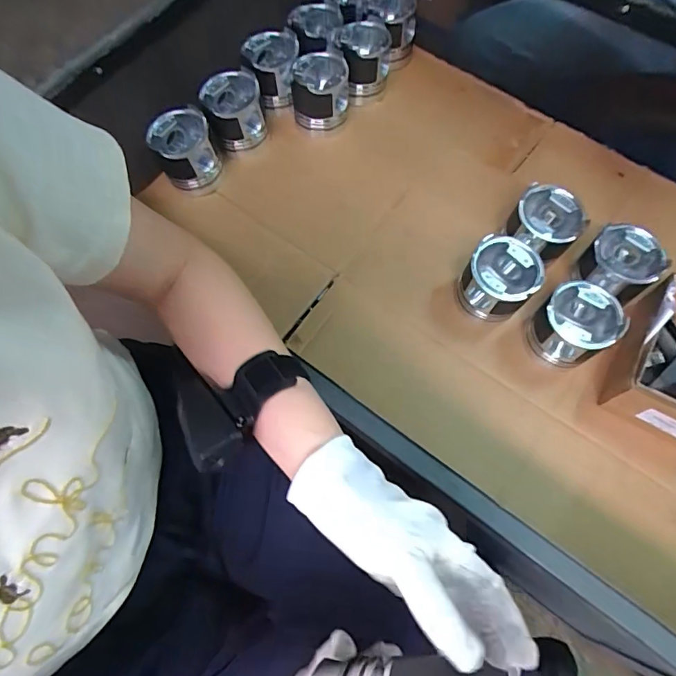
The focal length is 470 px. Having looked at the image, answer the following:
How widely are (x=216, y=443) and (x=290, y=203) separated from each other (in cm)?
59.6

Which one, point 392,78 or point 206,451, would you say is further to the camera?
point 392,78

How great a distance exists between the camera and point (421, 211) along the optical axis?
79.2cm

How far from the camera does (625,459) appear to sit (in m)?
0.643

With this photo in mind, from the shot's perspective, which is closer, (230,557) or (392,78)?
(230,557)

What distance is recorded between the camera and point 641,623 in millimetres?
381

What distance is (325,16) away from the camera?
851 millimetres

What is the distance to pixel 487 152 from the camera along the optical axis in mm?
881

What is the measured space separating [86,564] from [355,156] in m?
0.776

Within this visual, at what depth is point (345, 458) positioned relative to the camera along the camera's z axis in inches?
11.72

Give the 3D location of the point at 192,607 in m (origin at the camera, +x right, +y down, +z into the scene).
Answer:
(-0.136, 0.253, 0.442)

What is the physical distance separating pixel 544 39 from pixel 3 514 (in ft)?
3.389

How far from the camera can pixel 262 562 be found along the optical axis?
0.448 m

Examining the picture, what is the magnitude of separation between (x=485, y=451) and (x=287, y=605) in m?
0.368

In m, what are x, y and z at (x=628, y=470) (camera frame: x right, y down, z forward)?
(0.395, 0.180, 0.640)

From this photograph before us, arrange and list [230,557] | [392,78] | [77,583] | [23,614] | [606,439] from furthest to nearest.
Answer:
[392,78] > [606,439] > [230,557] > [77,583] > [23,614]

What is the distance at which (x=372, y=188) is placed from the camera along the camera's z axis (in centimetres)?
83.2

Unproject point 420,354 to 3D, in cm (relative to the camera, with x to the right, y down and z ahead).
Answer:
(13.0, 2.7, 73.6)

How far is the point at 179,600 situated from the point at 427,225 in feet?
2.041

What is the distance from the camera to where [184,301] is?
14.56 inches

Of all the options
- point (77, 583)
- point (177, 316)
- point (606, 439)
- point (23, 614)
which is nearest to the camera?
point (23, 614)

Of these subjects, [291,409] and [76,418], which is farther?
[291,409]

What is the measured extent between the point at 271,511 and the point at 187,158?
555 millimetres
